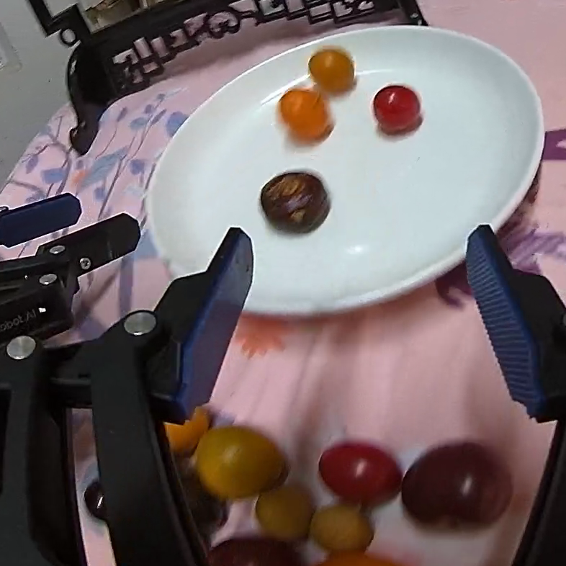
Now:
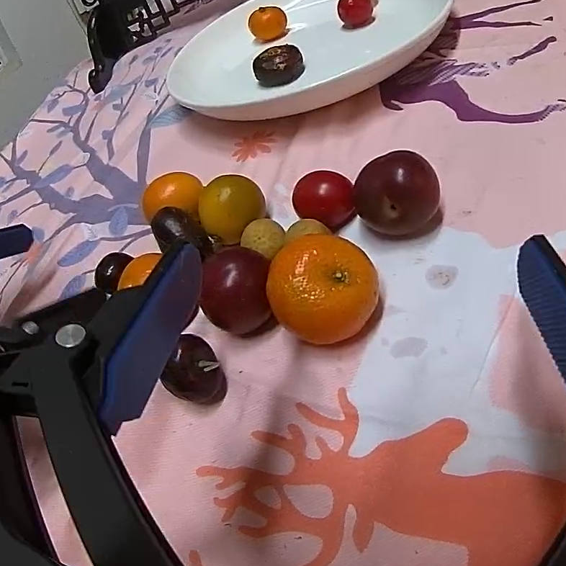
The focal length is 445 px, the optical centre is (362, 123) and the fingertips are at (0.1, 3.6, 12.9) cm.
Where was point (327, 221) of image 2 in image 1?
[363, 504]
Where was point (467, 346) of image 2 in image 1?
out of view
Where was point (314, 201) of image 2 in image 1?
[348, 483]
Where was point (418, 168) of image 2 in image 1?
[489, 475]
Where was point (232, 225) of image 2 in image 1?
[240, 490]
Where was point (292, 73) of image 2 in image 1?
[312, 221]
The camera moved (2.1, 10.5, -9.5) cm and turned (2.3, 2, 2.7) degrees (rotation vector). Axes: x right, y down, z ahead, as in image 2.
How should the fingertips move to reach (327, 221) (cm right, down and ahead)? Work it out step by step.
In image 1: (363, 504)
Lens distortion: too large to triangulate
Depth: about 21.3 cm
Right of the camera = (x - centre x) * depth / focal length = (327 - 362) * 21.3 / 445 = -1.7 cm
Down from the camera = (y - centre y) * depth / focal length = (221 - 123) * 21.3 / 445 = 4.7 cm
Offset = (right, down, depth) - fingertips = (-1.7, 4.7, 21.3) - (0.1, 3.6, 12.9) = (-1.8, 1.1, 8.4) cm
Between the fingers? no
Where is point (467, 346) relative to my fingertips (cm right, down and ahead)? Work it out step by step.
In image 1: out of view, so can't triangulate
Depth: about 15.5 cm
Right of the camera: about 4.1 cm
Down from the camera: about 8.7 cm
Offset = (right, down, depth) - fingertips = (4.1, 8.7, 15.5) - (0.1, 3.6, 12.9) = (4.0, 5.1, 2.6) cm
Between the fingers? no
